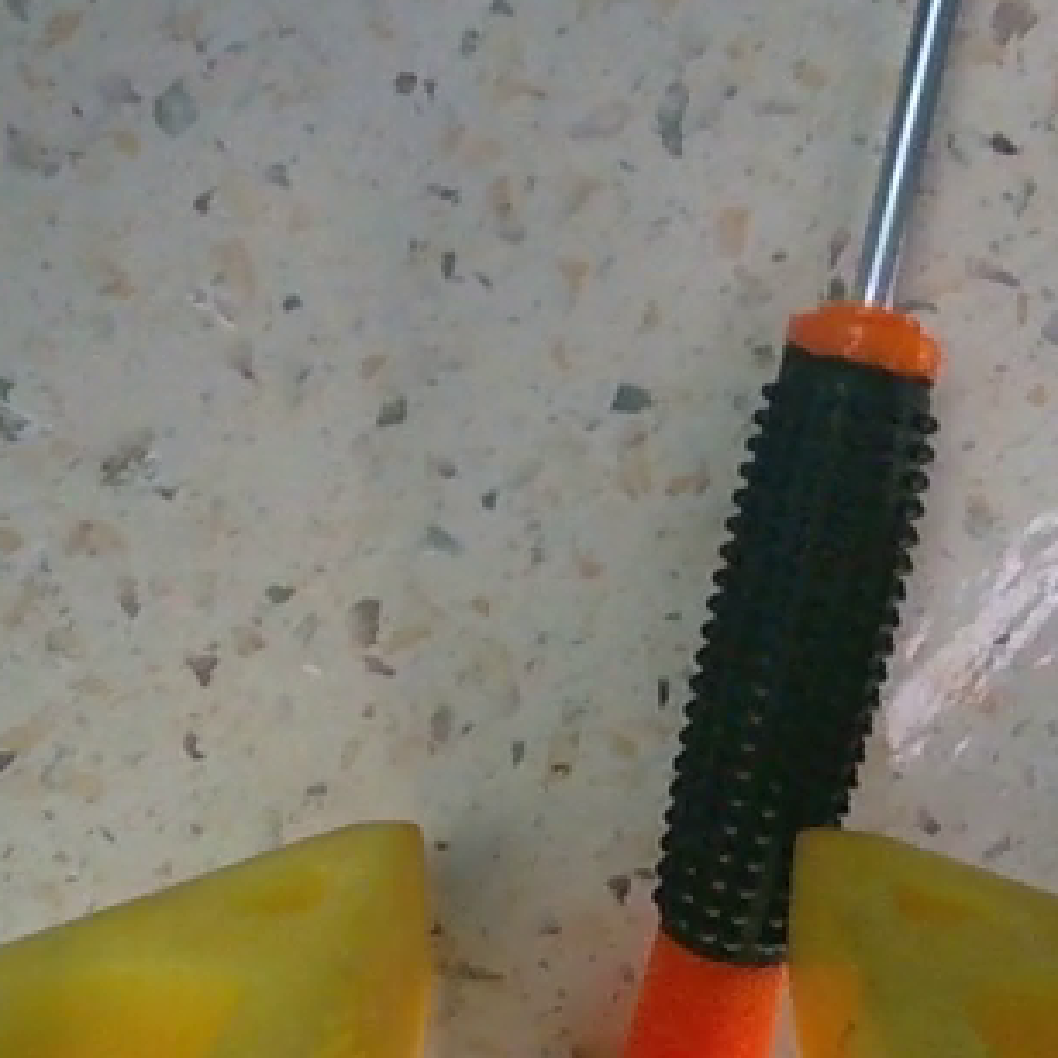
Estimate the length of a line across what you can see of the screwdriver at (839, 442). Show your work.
Actual size ~ 1.2 cm
Edges: (757, 423), (925, 462)
Size in the image = sqrt((925 - 757)**2 + (462 - 423)**2) = 172 px
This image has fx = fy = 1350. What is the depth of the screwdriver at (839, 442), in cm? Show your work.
Depth = focal length * actual size / size in the image = 1350 * 1.2 / 172 = 9.4 cm
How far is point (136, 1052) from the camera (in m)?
0.072
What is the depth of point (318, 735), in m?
0.101
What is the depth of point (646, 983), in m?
0.099
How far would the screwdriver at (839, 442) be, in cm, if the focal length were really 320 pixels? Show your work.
Depth = focal length * actual size / size in the image = 320 * 1.2 / 172 = 2.2 cm
